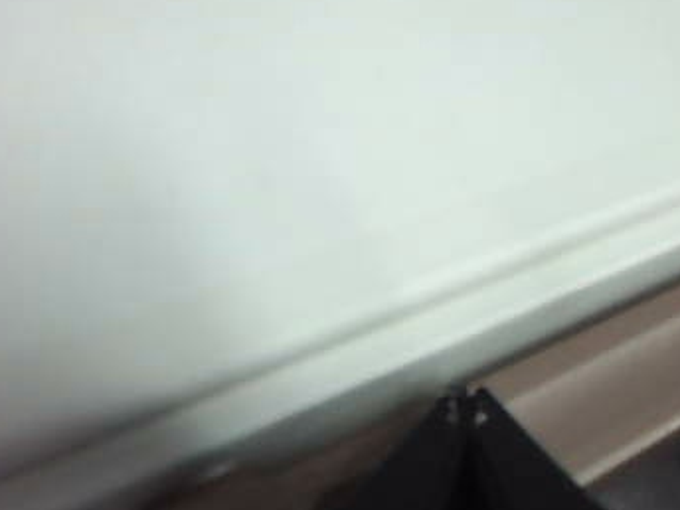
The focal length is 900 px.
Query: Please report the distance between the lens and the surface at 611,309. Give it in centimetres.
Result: Around 16.1 cm.
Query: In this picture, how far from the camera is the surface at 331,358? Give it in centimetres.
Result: Around 13.3 cm.
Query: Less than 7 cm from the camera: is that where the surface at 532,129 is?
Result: No.
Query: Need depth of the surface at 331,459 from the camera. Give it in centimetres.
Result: Around 12.8 cm.
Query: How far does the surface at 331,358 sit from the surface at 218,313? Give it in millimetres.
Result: Around 17 mm.
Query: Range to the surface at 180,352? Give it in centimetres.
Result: Around 12.7 cm.
